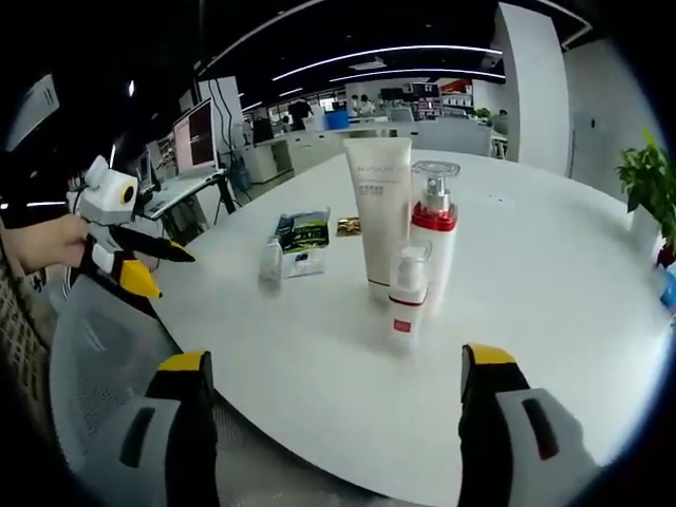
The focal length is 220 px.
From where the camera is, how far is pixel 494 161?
2.422 ft

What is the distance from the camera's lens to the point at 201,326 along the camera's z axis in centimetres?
26.7

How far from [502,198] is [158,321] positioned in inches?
31.57

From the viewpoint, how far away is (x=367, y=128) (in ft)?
7.387

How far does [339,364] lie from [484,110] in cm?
539.9

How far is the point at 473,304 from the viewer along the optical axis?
0.755 feet

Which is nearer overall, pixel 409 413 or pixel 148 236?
pixel 409 413

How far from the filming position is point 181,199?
0.471m

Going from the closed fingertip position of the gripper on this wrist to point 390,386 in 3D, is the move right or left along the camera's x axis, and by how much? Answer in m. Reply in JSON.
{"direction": "right", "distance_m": 0.039}

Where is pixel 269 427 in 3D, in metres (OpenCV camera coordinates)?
(-0.062, 0.163, 0.153)

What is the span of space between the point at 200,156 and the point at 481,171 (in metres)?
0.941

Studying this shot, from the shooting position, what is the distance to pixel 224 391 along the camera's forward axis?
185mm

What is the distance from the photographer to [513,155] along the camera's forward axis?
1773 millimetres

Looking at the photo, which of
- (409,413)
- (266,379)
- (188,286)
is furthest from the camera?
(188,286)

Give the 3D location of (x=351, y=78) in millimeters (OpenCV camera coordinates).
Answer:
(359, -4238, 4200)

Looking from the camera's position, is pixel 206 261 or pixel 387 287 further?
pixel 206 261

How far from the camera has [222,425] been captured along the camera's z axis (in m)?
0.153

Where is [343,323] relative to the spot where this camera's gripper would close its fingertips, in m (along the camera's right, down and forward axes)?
(-0.003, 0.027, 0.120)

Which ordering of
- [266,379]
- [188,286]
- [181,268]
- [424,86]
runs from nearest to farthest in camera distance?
[266,379], [188,286], [181,268], [424,86]

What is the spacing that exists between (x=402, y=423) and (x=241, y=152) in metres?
3.872

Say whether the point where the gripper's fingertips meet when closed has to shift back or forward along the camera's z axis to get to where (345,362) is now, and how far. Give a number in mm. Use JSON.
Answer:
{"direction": "forward", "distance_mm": 78}

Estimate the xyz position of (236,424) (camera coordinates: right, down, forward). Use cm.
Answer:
(-10.2, 17.5, 15.8)

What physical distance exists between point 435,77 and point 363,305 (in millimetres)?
5741

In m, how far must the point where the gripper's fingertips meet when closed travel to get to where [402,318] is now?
0.059

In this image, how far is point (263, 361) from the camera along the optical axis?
0.216m

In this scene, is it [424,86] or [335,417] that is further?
[424,86]

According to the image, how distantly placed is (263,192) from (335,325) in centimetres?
311.1
